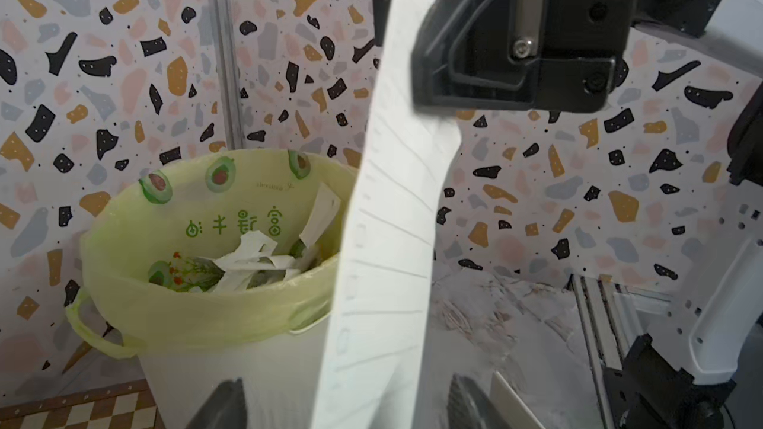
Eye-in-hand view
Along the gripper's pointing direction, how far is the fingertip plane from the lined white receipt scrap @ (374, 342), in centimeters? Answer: Close to 0.8 centimeters.
